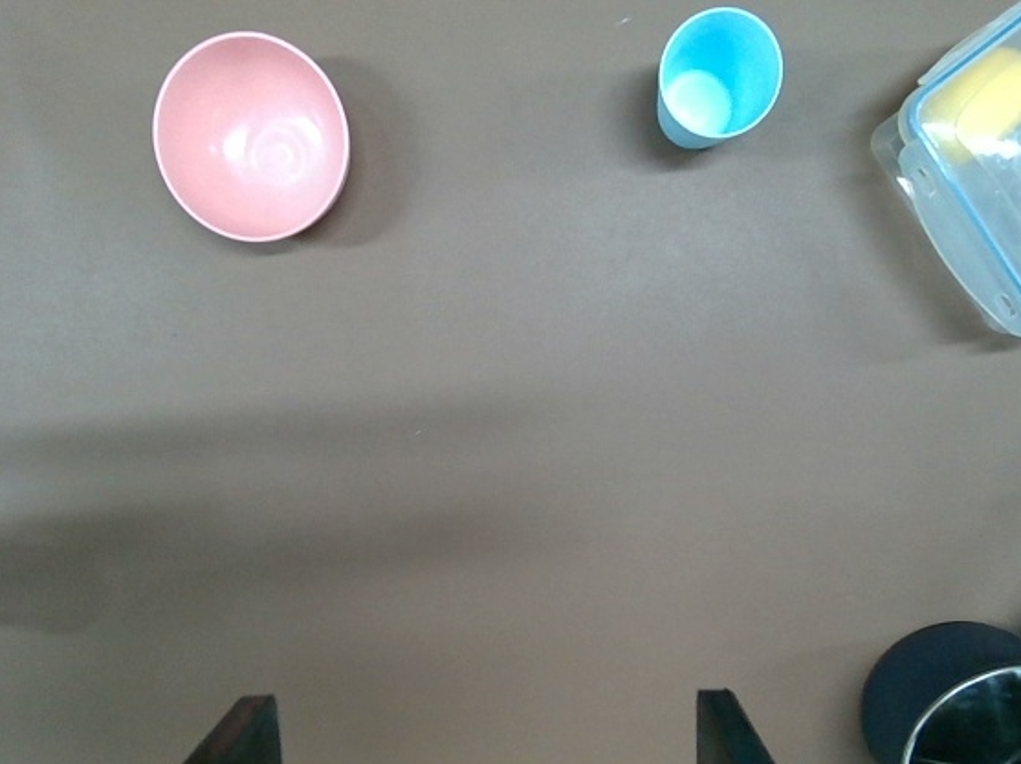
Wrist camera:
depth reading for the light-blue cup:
485 millimeters
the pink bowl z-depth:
512 millimeters
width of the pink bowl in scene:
133 millimeters
